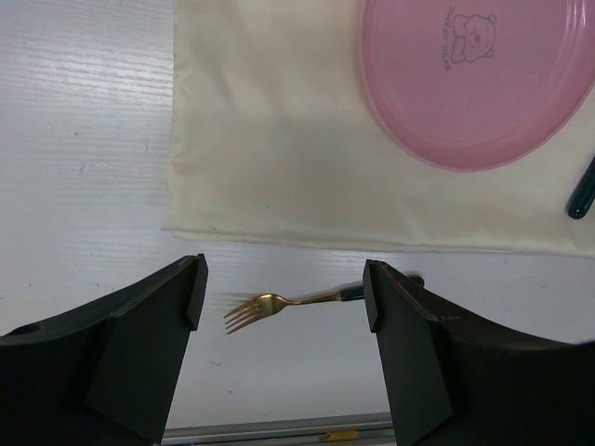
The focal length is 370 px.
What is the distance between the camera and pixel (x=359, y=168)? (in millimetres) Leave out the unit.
297
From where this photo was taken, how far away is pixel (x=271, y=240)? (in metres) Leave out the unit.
0.309
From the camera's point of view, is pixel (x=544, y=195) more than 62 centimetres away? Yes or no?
no
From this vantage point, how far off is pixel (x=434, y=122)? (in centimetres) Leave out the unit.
29.2
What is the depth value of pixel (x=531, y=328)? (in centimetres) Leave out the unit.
40.8
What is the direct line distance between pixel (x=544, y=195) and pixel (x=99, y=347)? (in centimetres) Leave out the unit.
38.0
